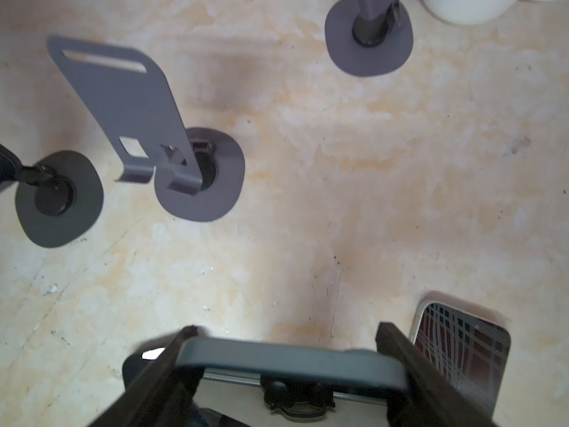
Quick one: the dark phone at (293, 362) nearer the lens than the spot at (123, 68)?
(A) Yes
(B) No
A

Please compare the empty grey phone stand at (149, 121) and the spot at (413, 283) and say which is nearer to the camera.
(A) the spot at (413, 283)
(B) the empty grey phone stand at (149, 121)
B

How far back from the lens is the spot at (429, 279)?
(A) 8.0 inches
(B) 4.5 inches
A

